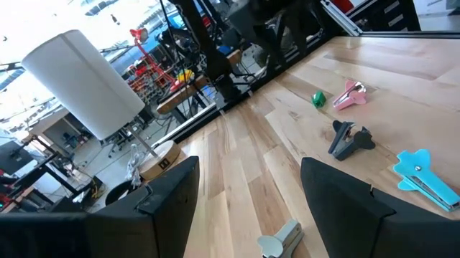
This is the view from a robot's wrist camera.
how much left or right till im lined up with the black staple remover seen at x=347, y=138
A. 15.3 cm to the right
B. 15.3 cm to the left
A
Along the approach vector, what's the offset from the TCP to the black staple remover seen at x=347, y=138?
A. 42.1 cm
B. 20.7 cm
B
